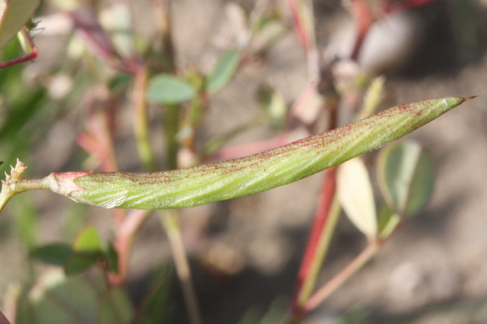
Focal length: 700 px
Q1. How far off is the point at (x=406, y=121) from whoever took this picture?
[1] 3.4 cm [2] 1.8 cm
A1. [1] 3.4 cm

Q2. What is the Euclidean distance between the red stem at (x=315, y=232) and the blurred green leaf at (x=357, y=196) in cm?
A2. 0.6 cm

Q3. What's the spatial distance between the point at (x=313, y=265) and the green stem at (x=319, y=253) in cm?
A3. 0.1 cm

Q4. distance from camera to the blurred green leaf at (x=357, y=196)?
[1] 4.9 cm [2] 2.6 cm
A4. [1] 4.9 cm

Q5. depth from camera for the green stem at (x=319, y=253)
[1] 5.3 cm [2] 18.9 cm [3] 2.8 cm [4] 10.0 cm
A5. [1] 5.3 cm

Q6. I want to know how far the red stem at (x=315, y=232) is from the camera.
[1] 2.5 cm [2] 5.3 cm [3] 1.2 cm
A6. [2] 5.3 cm

